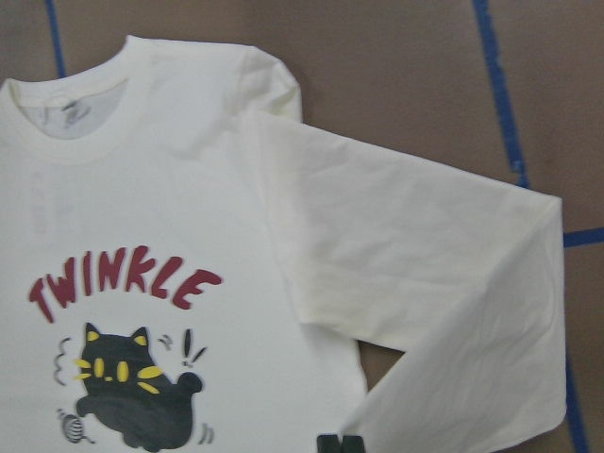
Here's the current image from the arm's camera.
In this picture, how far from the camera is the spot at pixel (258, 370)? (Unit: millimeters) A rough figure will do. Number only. 384
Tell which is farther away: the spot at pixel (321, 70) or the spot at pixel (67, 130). spot at pixel (67, 130)
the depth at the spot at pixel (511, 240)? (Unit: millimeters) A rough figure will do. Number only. 316
